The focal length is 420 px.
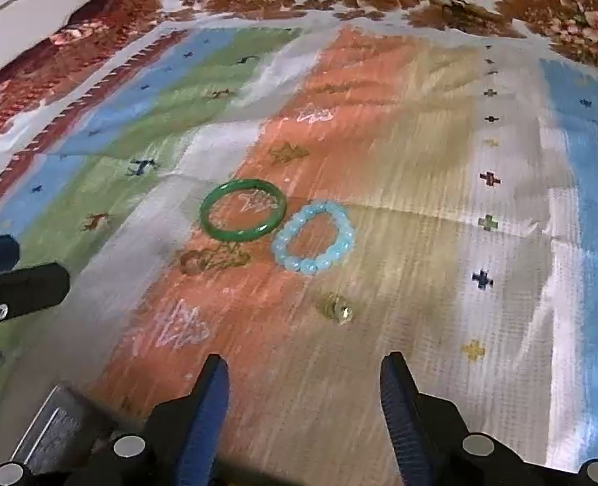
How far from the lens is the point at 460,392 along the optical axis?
0.746 ft

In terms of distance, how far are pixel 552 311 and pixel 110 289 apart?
0.328 m

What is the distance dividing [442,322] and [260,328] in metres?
0.120

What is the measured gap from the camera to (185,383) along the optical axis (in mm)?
253

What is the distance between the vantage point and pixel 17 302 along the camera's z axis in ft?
0.432

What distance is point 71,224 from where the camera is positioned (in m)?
0.368

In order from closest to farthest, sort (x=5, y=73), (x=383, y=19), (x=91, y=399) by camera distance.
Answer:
(x=91, y=399)
(x=383, y=19)
(x=5, y=73)

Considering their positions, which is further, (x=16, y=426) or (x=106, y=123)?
(x=106, y=123)

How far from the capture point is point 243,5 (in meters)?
0.771

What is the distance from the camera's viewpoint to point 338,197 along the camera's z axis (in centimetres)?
35.4

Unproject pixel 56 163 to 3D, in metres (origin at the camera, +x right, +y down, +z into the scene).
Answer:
(-0.299, -0.101, 0.453)

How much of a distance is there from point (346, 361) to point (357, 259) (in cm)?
8.3

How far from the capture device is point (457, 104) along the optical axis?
44.2 centimetres

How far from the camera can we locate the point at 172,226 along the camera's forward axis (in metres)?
0.353

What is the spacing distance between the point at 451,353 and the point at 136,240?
0.263m

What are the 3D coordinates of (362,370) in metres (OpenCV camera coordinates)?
(0.039, 0.077, 0.247)

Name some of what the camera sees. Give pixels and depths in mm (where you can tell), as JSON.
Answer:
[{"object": "green bangle", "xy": [242, 212]}, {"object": "pale blue bead bracelet", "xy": [315, 247]}, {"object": "gold ring", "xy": [335, 308]}, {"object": "white headboard", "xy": [4, 2], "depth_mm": 736}]

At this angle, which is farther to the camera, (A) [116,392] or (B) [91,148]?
(B) [91,148]
